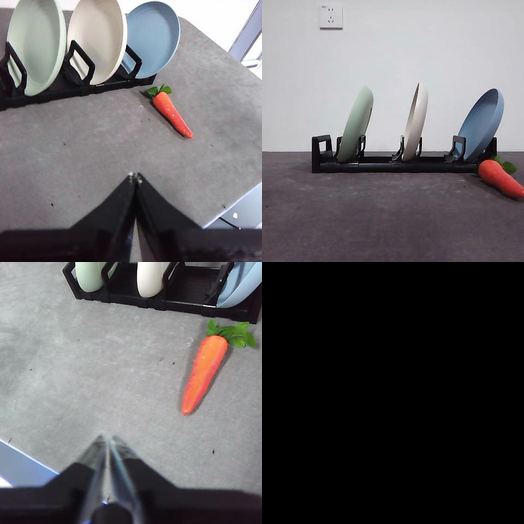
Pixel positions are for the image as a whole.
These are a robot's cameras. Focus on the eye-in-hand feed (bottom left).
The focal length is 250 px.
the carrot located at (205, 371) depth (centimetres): 38
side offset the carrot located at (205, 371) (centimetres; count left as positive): -15
